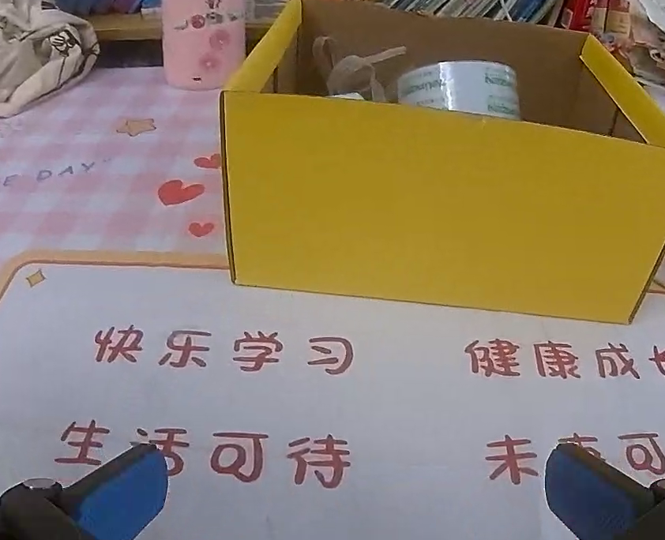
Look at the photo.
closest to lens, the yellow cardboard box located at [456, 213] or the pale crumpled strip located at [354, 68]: The yellow cardboard box
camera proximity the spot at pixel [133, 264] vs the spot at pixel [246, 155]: The spot at pixel [246, 155]
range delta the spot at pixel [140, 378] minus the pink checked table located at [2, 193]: -13.2 cm
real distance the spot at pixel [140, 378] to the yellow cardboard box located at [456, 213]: 17.9 cm
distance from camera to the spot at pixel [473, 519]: 23.1 cm
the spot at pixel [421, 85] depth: 36.3 cm
